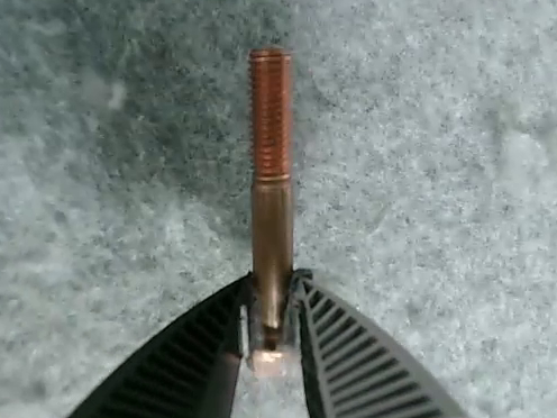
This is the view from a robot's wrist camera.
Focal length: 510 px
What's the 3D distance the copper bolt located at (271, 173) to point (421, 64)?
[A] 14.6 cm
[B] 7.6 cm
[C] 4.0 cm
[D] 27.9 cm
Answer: [B]
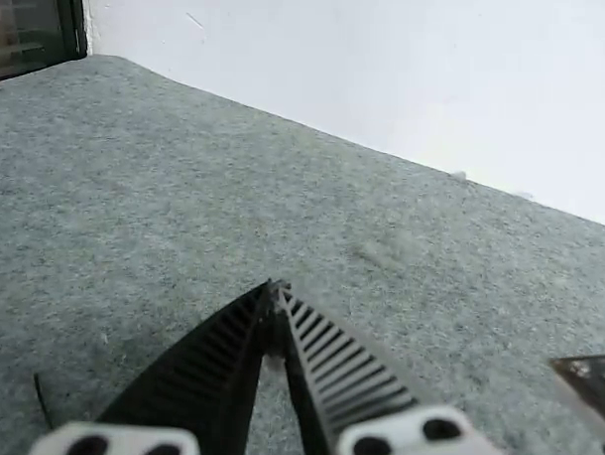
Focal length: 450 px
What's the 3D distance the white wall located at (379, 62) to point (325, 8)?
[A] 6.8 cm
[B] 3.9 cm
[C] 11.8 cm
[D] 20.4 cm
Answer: [A]
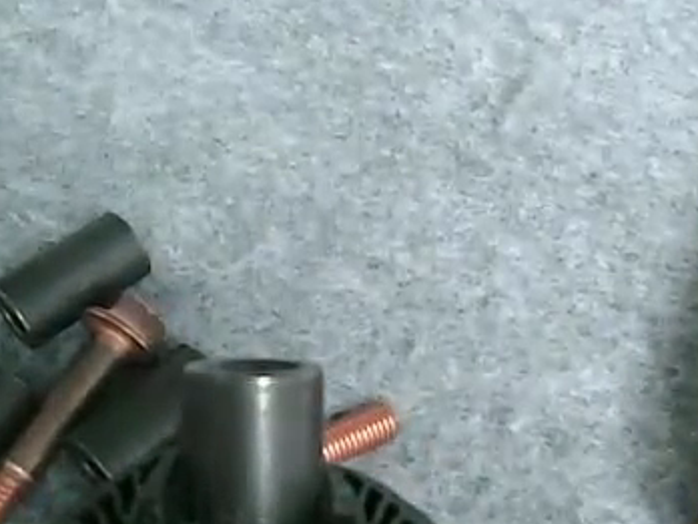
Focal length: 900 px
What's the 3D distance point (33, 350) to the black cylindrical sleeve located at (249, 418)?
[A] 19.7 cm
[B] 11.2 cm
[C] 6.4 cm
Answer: [B]
